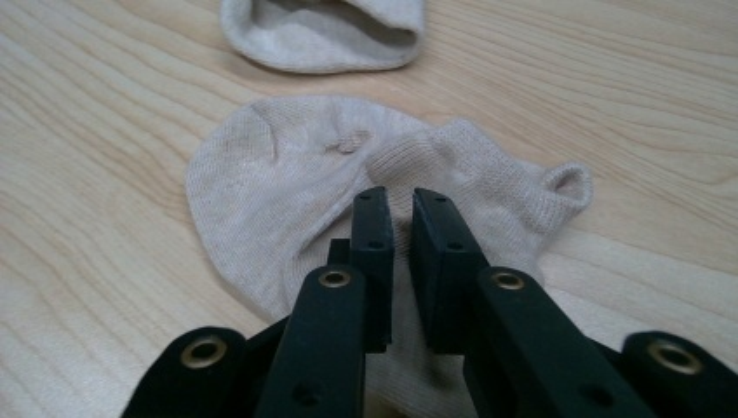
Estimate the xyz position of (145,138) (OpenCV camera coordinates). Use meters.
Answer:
(-0.081, -0.025, 0.136)

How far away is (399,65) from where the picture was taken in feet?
0.488

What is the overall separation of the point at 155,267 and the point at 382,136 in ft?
0.256

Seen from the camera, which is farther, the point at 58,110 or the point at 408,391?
the point at 58,110

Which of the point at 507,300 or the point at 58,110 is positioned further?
the point at 58,110

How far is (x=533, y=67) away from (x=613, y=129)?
0.129 feet

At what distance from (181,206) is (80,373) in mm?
52

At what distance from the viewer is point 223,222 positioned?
11.2 cm

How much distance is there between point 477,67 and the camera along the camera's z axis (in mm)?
152

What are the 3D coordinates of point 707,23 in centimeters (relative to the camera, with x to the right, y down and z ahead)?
(14.7, -8.0, 16.3)

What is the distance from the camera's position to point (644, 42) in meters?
0.158

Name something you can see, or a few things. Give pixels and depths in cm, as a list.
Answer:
- sock (298, 199): 10.1 cm

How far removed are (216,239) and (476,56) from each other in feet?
0.400

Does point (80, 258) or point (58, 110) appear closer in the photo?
point (80, 258)

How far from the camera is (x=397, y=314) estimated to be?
0.090 meters

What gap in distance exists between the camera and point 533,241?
0.097 m

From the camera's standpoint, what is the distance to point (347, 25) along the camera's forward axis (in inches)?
6.03

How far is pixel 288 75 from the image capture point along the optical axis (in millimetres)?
151
